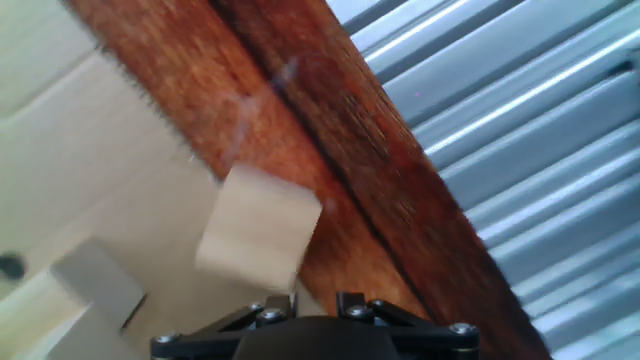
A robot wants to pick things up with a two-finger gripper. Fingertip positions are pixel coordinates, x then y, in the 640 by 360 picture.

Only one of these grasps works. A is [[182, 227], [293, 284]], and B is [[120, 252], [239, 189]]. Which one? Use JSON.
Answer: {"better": "A", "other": "finger_hits_object"}

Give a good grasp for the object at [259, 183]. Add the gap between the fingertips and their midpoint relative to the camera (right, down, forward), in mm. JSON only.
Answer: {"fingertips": [[198, 198], [316, 240]], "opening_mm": 88, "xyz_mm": [-44, 31, 316]}

